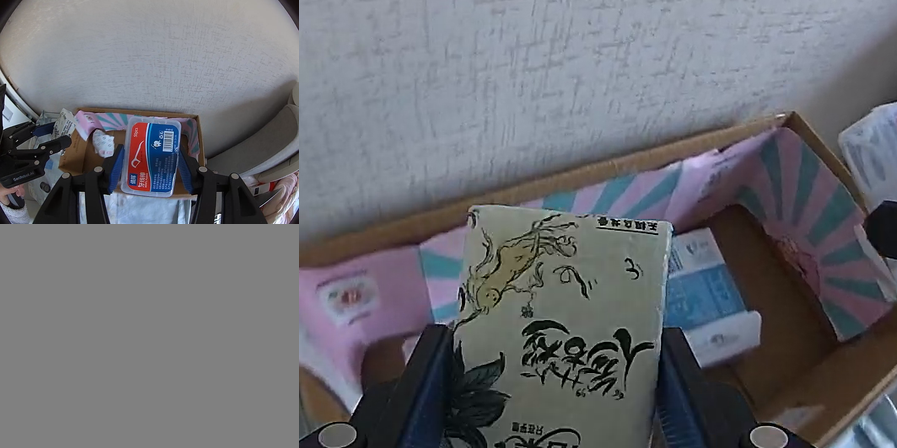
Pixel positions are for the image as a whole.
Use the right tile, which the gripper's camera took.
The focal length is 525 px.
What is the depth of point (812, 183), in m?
0.316
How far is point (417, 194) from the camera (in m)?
0.253
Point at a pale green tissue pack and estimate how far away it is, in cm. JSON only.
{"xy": [562, 350], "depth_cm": 10.5}
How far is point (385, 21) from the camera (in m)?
0.170
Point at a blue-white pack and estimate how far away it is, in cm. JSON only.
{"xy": [702, 300], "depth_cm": 31.4}
